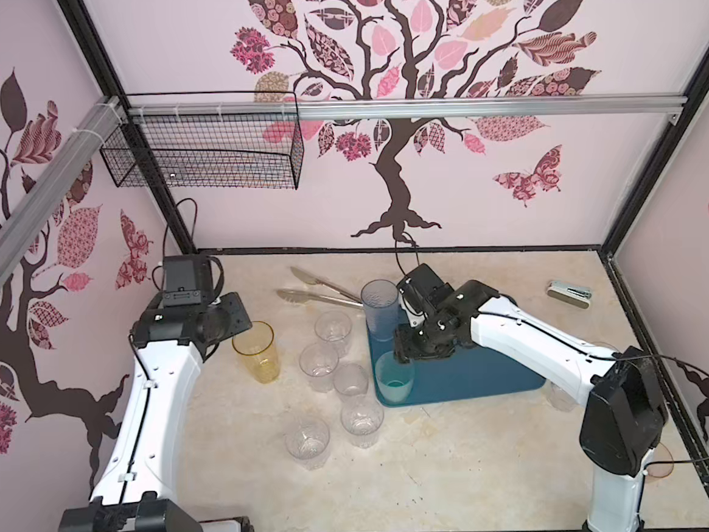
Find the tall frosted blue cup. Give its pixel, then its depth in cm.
(380, 297), 101.2 cm
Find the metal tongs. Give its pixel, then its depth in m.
(325, 291), 1.137 m
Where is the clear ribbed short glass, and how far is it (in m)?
(307, 439), 0.886 m
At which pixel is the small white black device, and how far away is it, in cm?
(580, 297), 110.9 cm
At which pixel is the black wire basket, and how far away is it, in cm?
(255, 152), 81.7 cm
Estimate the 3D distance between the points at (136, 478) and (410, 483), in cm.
55.4
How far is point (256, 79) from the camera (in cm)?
90.8
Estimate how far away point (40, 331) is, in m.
0.731
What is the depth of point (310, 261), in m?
1.216
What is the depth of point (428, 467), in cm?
86.9
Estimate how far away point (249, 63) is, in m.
0.878
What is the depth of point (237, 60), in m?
0.874
